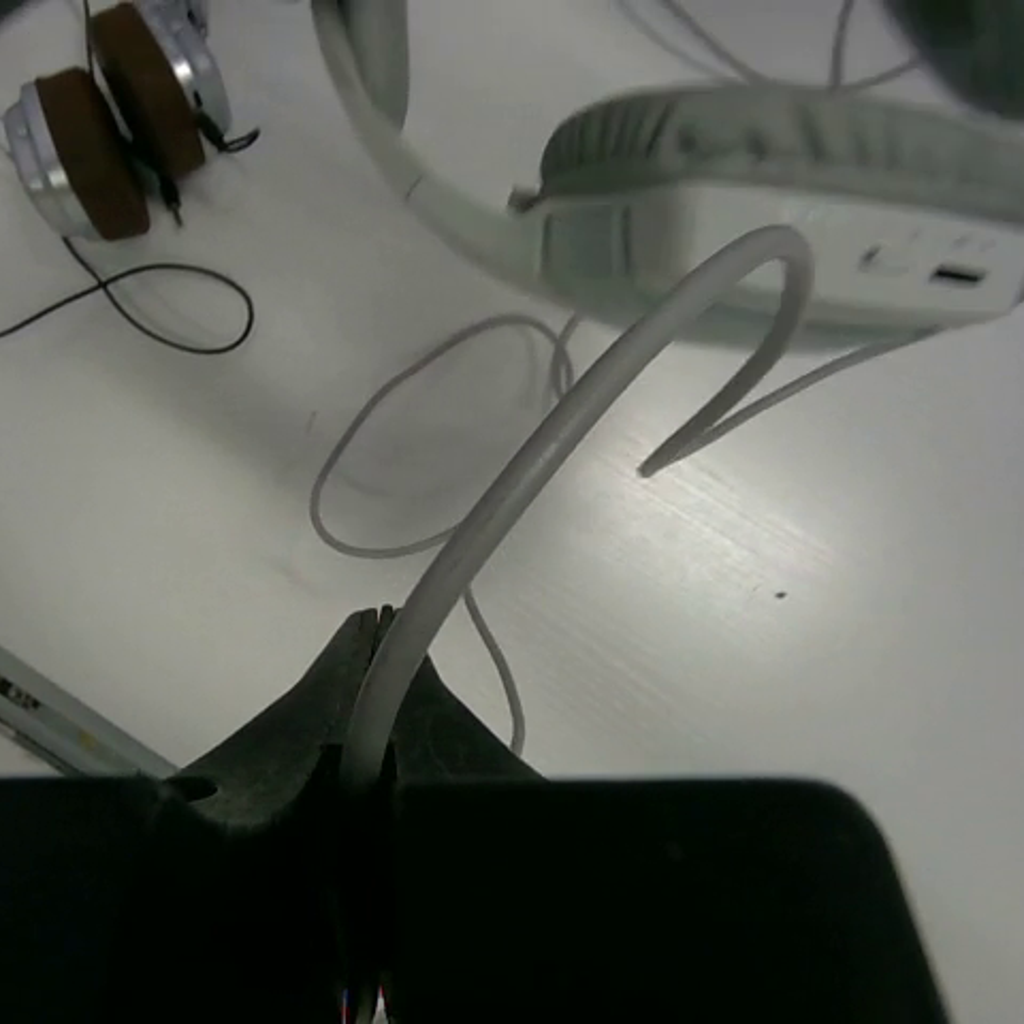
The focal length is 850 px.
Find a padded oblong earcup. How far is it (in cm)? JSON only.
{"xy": [811, 139], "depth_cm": 18.0}
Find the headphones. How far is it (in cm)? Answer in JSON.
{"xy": [90, 158], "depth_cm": 38.4}
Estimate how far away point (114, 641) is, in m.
0.432
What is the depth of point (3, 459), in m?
0.438
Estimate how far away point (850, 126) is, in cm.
18.1
